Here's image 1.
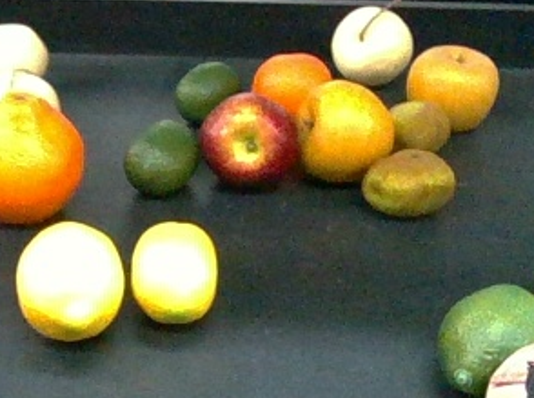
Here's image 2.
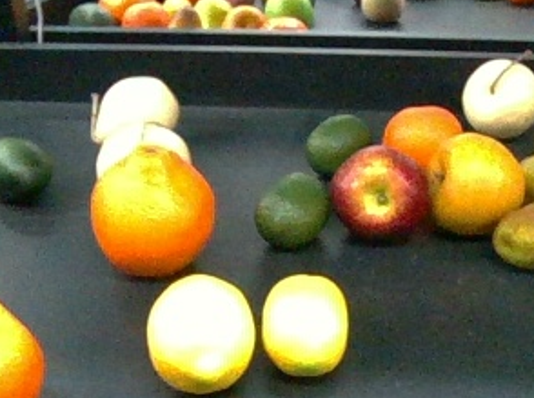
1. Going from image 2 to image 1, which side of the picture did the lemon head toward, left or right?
left
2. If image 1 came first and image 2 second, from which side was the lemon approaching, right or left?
left
